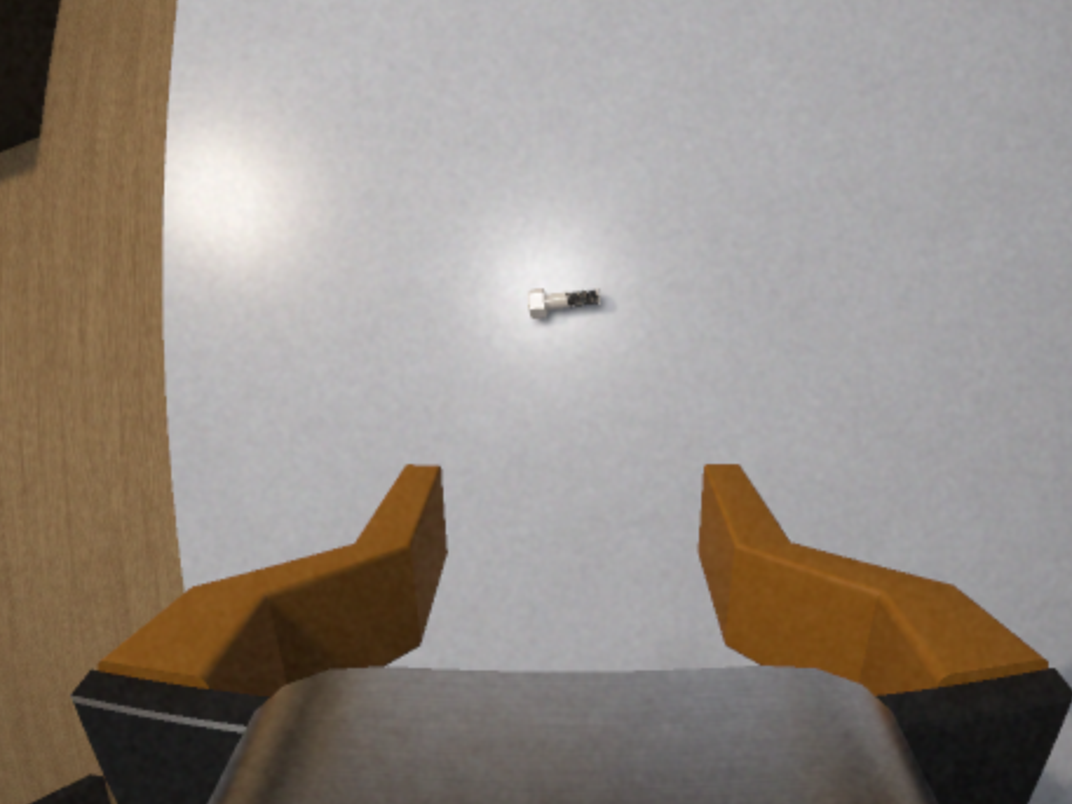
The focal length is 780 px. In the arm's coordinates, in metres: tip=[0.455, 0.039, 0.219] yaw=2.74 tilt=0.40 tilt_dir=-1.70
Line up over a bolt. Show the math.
Bolt: at (559, 301)
Going straight down, the gripper lands at: (627, 473)
Error right in the image ≈ -0.030 m
Error up in the image ≈ 0.079 m
Image right, in the arm's axes = (cos(yaw), sin(yaw)) = (cos(2.74), sin(2.74)) = (-0.920, 0.391)
Image up, in the arm's axes = (-sin(yaw), cos(yaw)) = (-0.391, -0.920)
Move = error right · image right + error up · image up = -0.030 · (-0.920, 0.391) + 0.079 · (-0.391, -0.920) = (-0.003, -0.084) m
Goal = tip + move = (0.455, 0.039) + (-0.003, -0.084) = (0.452, -0.045) m
Distance to move = √((-0.003)² + (-0.084)²) = 0.084 m
Lined up before the move (within 0.02 m)? 0.084 ≥ 0.02, so no
